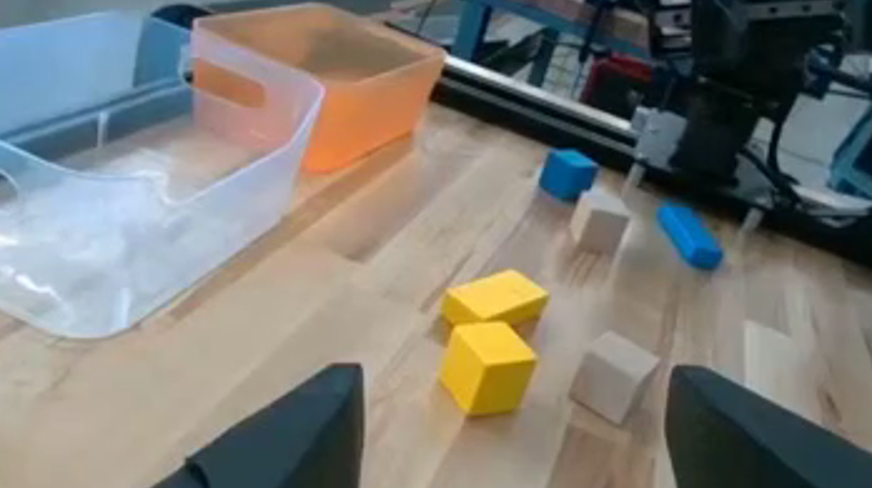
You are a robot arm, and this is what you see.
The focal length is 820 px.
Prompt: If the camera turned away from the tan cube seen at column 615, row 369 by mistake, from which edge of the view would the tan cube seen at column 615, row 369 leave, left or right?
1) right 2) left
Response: 1

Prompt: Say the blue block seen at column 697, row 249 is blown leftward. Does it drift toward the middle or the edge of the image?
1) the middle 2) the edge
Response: 1

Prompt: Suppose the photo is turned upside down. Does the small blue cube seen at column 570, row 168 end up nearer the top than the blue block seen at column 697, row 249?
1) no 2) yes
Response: 1

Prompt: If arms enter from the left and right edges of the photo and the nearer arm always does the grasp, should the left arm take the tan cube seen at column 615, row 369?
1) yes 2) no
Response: 2

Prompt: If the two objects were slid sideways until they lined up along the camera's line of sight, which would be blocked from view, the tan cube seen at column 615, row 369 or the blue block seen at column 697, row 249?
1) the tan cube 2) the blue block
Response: 2

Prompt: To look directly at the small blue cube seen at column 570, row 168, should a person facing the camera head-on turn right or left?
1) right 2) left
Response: 2

